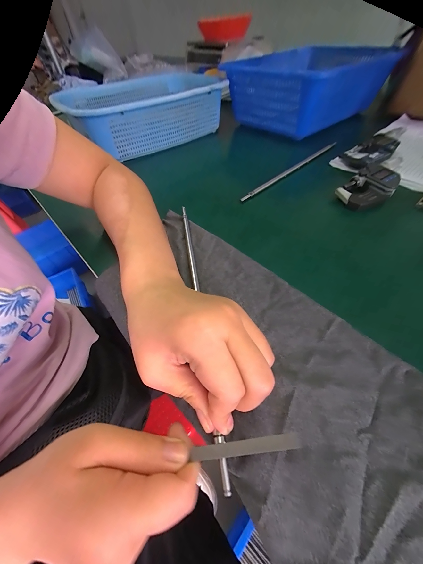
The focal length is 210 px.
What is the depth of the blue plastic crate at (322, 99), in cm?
48.7
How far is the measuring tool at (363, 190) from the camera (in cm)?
28.6
